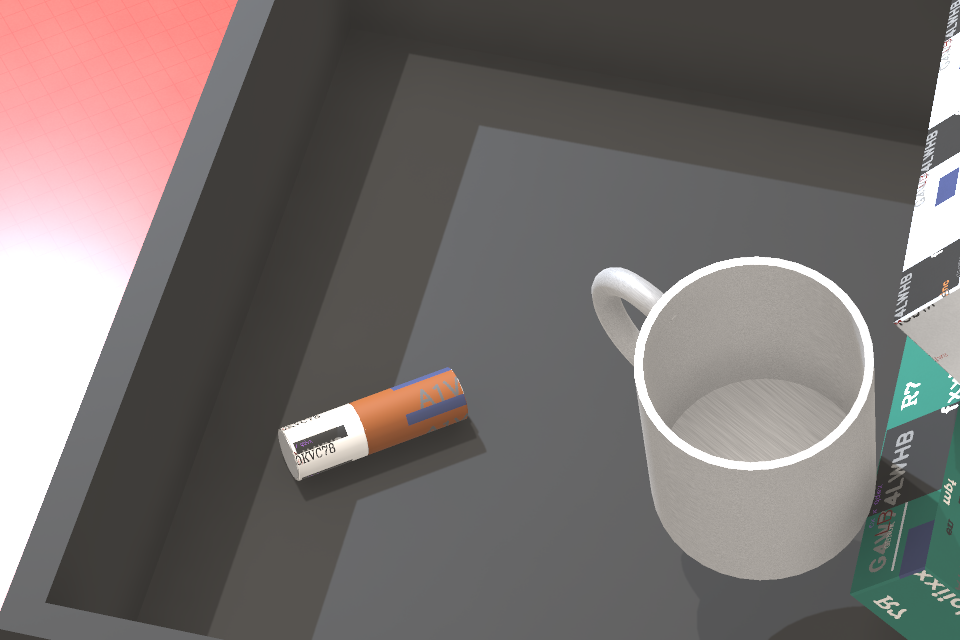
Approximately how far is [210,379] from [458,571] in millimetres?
123

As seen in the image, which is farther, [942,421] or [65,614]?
[942,421]

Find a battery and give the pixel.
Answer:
(373, 423)

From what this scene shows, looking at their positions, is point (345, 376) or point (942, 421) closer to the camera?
point (942, 421)

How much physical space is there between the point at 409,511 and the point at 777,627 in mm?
145

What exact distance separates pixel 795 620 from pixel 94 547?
26.4 cm

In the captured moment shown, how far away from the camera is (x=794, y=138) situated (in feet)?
4.912

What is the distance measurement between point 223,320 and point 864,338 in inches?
10.98

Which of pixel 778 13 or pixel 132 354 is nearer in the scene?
pixel 132 354

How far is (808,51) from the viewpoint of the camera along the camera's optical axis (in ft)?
4.850

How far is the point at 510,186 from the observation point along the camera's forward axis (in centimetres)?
148.3

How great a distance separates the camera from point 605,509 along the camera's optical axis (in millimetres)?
1386

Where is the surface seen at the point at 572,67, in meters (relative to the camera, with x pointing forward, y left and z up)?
(1.521, -0.038, 0.104)

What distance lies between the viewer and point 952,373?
127.9 cm

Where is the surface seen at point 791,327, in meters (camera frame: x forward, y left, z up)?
(1.296, -0.110, -0.003)

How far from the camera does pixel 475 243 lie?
1.465 metres

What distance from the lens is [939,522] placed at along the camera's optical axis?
50.43 inches

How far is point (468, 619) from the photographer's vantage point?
1.356 metres
